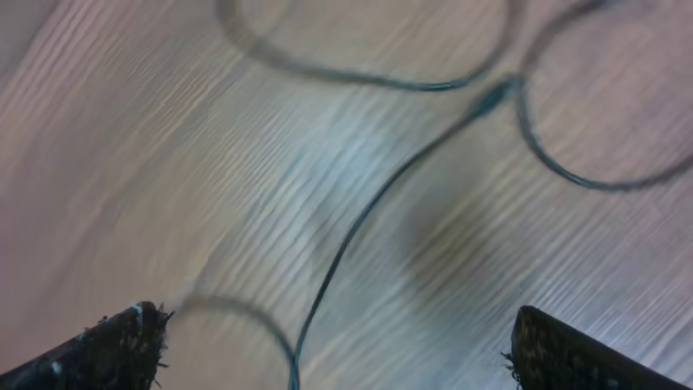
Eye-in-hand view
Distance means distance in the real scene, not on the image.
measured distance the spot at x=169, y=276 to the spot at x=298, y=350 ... 124 mm
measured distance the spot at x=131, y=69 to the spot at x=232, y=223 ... 160 mm
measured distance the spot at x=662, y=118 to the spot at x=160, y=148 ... 381 mm
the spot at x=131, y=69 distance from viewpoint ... 298 mm
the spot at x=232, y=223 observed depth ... 286 mm
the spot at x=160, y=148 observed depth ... 294 mm
